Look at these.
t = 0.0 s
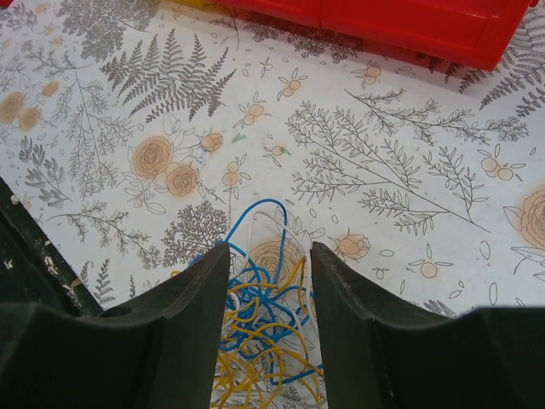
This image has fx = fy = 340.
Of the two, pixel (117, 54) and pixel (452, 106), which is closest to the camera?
pixel (452, 106)
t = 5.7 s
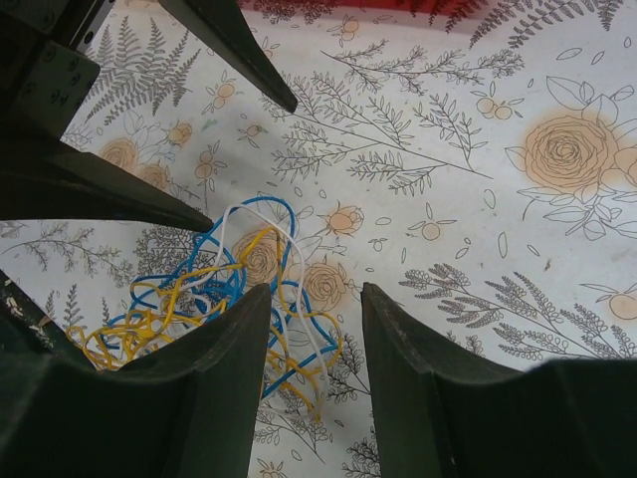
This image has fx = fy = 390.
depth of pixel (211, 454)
7.1 cm
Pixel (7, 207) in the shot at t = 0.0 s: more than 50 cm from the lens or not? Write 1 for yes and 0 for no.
0
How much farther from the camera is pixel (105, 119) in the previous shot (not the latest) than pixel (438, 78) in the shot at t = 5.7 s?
9.3 cm
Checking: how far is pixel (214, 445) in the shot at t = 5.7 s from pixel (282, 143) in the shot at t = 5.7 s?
20.0 cm
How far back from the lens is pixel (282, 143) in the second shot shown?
24.5 cm
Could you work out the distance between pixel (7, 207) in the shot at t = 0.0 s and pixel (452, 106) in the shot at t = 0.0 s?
41.3 cm
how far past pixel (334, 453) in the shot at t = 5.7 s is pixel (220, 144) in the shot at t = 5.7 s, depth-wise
7.2 cm
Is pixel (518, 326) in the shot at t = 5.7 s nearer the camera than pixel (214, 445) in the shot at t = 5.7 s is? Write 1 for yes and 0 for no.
0
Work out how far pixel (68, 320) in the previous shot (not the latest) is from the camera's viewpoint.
3.9 cm
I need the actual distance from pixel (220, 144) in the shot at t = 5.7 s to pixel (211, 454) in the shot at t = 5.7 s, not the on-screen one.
22.1 cm
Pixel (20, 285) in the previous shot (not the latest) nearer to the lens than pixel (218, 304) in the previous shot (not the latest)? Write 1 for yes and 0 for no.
0
